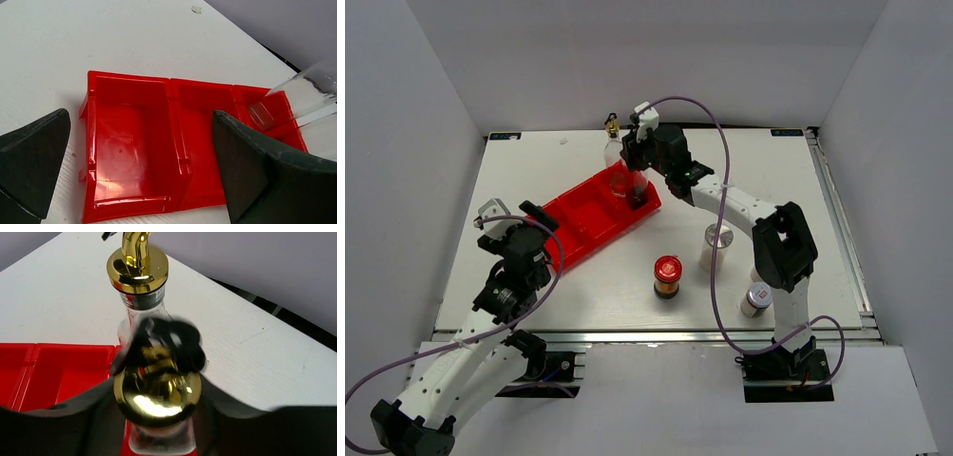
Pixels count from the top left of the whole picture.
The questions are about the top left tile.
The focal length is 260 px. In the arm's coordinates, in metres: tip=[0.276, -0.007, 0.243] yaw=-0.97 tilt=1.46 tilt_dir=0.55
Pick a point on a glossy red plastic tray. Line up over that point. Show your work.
Glossy red plastic tray: pixel (127, 142)
Where the gripper would land: (71, 185)
Error right in the picture ≈ 0.073 m
Error up in the picture ≈ 0.068 m
Picture right, in the arm's axes = (cos(yaw), sin(yaw)) = (cos(-0.97), sin(-0.97)) = (0.565, -0.825)
Picture up, in the arm's axes = (-sin(yaw), cos(yaw)) = (0.825, 0.565)
Move = error right × picture right + error up × picture up = 0.073 × (0.565, -0.825) + 0.068 × (0.825, 0.565) = (0.097, -0.022) m
Goal = tip + move = (0.276, -0.007) + (0.097, -0.022) = (0.373, -0.029) m
Distance to move = √(0.097² + (-0.022)²) = 0.099 m
Already lined up (within 0.02 m)? 0.099 ≥ 0.02, so no
